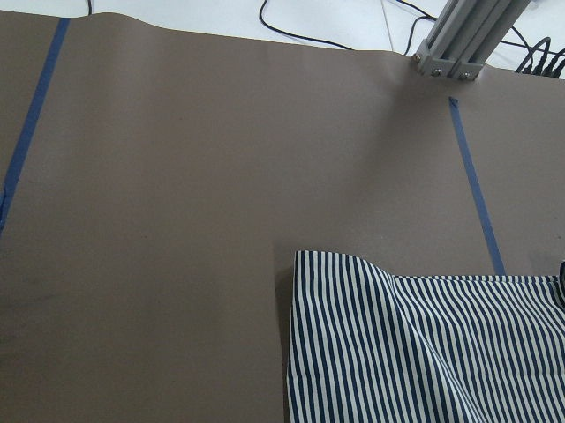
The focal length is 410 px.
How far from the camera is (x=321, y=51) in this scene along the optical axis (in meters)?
0.444

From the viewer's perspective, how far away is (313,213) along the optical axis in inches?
13.75

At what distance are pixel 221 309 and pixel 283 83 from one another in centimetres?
23.6

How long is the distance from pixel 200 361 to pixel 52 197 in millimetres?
170

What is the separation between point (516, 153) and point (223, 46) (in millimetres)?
322

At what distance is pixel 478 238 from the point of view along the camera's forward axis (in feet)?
1.199

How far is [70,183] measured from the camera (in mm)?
323

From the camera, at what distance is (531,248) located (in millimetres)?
370

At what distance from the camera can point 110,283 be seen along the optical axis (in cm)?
29.3

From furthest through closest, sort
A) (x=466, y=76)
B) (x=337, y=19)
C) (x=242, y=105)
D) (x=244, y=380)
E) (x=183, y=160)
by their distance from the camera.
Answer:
(x=337, y=19), (x=466, y=76), (x=242, y=105), (x=183, y=160), (x=244, y=380)

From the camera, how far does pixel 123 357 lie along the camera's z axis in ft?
0.893

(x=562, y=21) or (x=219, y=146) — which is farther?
(x=562, y=21)

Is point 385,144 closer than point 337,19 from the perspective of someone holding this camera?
Yes

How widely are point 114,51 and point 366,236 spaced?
0.295m

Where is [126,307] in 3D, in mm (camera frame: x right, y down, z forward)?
(-109, 66, 287)

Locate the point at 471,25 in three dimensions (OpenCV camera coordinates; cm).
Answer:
(18.3, -18.2, 39.6)

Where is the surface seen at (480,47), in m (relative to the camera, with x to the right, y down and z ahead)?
(0.203, -0.172, 0.421)

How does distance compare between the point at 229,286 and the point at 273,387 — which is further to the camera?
the point at 229,286

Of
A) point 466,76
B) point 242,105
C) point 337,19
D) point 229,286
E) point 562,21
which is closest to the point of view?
point 229,286

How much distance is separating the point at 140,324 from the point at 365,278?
0.168 meters

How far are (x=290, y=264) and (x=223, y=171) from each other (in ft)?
0.327

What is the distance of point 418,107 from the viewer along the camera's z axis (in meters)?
0.429

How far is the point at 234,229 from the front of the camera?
33.0 centimetres
